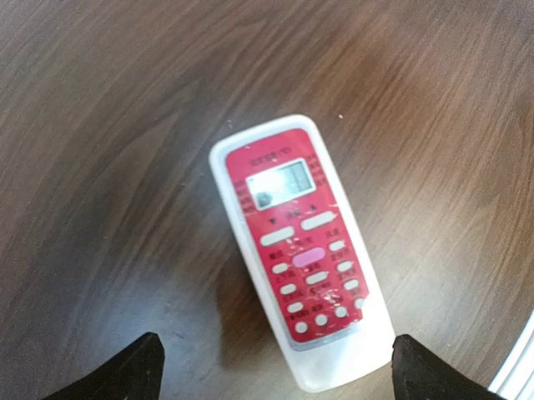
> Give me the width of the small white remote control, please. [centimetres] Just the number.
5
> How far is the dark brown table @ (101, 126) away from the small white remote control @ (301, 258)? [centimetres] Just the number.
14
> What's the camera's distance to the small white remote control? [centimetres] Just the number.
12
